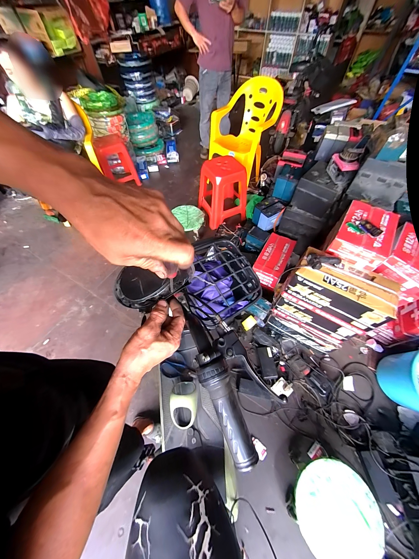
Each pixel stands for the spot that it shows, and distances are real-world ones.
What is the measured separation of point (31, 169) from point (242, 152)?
6.282ft

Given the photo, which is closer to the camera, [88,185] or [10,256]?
[88,185]

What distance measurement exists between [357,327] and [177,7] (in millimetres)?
2654

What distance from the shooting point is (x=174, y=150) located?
2435mm

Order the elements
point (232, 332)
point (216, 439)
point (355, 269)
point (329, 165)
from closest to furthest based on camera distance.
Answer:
point (232, 332), point (216, 439), point (355, 269), point (329, 165)

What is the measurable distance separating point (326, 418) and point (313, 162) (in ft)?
5.167

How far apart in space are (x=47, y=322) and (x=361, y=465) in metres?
1.926

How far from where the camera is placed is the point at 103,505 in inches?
18.18

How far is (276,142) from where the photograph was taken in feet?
7.054

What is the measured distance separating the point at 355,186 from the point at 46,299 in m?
2.099

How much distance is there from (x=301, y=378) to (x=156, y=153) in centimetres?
273.9

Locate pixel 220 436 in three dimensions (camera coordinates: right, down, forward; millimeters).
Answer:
(41, 599, 739)

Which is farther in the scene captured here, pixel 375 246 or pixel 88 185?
pixel 375 246

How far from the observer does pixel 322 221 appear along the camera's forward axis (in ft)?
4.078

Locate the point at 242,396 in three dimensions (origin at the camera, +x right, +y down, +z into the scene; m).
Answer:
(0.176, 0.635, 1.052)

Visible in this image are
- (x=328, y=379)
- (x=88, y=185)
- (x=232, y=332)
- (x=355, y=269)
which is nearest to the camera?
(x=88, y=185)

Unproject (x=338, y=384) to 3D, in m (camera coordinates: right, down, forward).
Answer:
(0.705, 0.573, 1.061)

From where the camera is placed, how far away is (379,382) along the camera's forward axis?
107.5cm

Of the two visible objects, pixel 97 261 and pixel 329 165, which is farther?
pixel 97 261

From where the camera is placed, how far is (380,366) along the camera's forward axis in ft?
3.612

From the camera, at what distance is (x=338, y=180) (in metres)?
1.126

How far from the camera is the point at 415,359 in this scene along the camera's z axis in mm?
926

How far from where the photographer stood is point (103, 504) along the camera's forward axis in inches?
18.13
